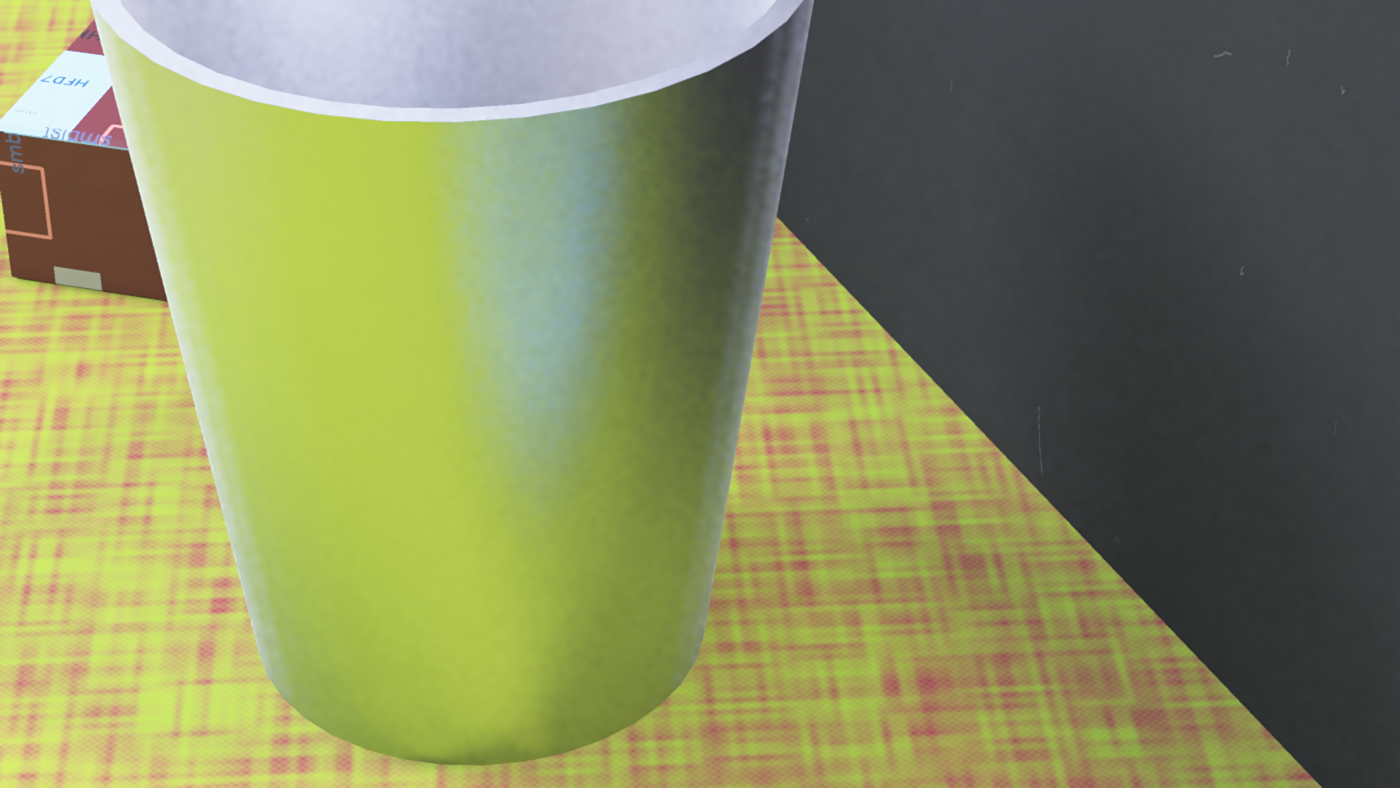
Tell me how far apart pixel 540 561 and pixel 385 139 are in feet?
0.221

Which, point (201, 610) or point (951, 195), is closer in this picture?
point (201, 610)

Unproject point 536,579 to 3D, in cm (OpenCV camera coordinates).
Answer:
(-2.0, 2.3, 39.9)

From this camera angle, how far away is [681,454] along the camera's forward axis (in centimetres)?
40.0

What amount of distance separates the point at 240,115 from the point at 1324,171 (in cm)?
12.8

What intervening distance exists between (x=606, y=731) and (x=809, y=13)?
0.333ft

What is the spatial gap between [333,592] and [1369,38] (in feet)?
0.473

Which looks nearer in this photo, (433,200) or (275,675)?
(433,200)

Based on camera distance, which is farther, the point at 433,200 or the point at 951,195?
the point at 951,195

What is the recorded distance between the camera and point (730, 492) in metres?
0.471

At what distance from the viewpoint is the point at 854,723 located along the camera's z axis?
427 mm

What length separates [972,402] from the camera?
485 mm

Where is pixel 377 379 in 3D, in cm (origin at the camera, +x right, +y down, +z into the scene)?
(-3.8, -0.2, 37.6)

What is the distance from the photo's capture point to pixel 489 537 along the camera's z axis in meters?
0.392

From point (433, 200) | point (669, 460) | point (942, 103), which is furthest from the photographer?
point (942, 103)

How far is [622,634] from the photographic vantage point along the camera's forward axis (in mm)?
413

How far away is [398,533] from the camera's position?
1.288ft

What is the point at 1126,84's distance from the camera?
420 mm

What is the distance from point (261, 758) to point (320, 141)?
101 mm

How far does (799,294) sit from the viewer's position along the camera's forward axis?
1.694ft

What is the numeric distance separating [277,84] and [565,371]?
74 mm

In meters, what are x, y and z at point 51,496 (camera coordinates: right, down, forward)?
(-0.095, 0.015, 0.469)

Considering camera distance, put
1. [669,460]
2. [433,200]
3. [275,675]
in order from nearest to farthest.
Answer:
[433,200] < [669,460] < [275,675]
